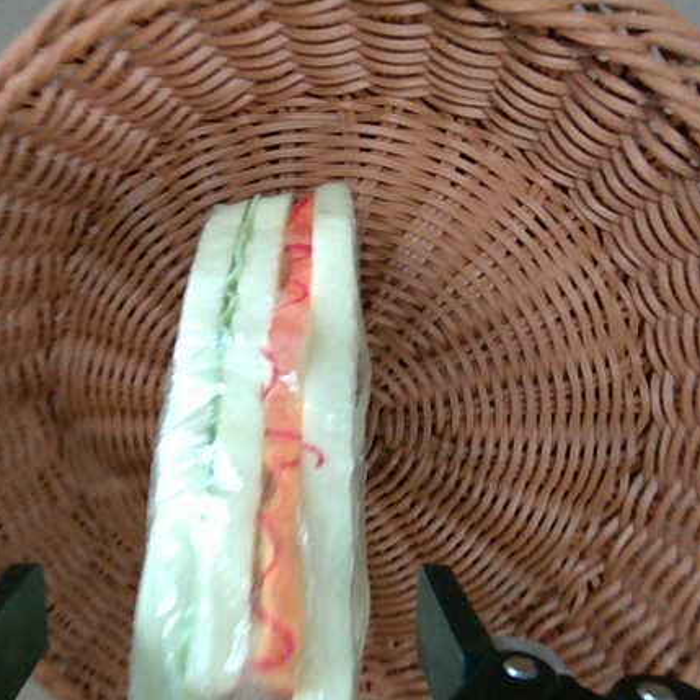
the basket located at <573, 297> fingertip range (m) = 0.139
